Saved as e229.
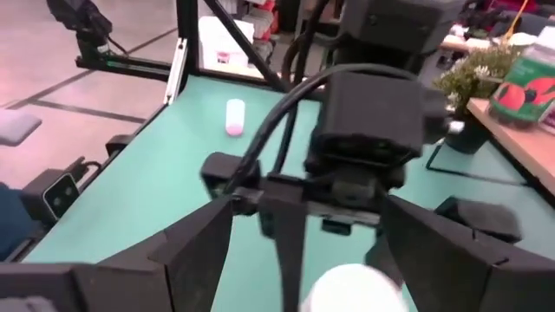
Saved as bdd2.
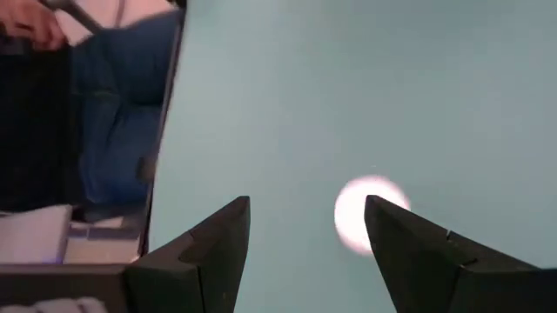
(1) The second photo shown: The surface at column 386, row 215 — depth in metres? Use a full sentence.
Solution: From where the picture was taken, the surface at column 386, row 215 is about 0.087m away.
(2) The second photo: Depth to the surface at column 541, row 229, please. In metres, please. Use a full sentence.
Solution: The surface at column 541, row 229 is at a depth of 0.160m.
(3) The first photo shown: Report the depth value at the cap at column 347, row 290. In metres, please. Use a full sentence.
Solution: The distance from the camera to the cap at column 347, row 290 is 0.092m.
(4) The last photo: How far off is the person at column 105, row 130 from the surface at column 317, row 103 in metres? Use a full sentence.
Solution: The distance from the surface at column 317, row 103 to the person at column 105, row 130 is 0.374m.
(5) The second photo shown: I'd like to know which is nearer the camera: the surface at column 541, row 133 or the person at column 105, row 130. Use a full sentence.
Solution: The nearer to the camera, of the surface at column 541, row 133 and the person at column 105, row 130, is the surface at column 541, row 133.
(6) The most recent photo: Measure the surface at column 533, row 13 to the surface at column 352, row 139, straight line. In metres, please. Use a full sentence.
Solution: Measured in 3D, the distance from the surface at column 533, row 13 to the surface at column 352, row 139 is 0.141m.
